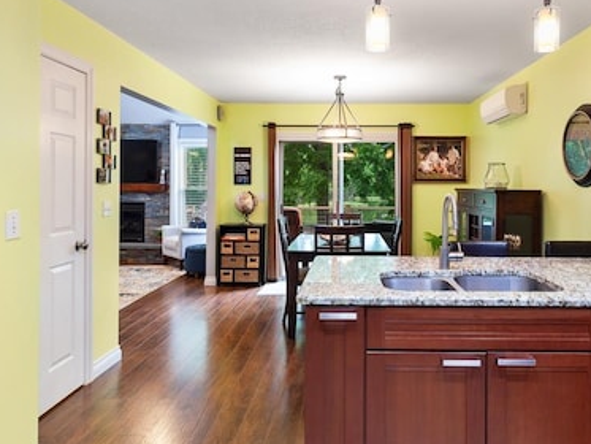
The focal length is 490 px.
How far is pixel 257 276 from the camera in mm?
6258

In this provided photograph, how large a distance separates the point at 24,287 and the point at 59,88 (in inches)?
50.9

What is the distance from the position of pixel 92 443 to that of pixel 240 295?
125 inches

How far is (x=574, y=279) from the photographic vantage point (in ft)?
6.66

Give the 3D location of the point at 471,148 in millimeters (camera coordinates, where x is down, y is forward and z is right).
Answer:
(-948, 6072, 2269)

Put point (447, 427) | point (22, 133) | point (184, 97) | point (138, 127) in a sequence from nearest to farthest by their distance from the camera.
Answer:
point (447, 427) → point (22, 133) → point (184, 97) → point (138, 127)

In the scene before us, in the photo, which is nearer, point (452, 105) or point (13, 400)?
point (13, 400)

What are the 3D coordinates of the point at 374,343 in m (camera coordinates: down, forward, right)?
(0.44, 1.82, 0.30)

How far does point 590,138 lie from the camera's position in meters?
2.99

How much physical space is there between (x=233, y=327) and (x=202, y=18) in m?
2.64

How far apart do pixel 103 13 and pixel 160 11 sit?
361 mm

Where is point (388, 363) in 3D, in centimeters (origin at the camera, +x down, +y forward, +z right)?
(51, 181, 35)

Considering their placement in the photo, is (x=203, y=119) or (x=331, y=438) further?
(x=203, y=119)

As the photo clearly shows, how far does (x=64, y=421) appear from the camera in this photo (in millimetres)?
2920

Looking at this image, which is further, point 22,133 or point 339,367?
point 22,133

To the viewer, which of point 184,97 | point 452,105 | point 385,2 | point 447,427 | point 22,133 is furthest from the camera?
point 452,105

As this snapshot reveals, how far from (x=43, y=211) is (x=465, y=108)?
5.00 m

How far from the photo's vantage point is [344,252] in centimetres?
423

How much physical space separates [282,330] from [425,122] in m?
3.38

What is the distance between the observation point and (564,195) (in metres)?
3.50

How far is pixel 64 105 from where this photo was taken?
3040 millimetres

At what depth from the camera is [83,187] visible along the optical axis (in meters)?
3.27

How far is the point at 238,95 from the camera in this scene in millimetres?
5899
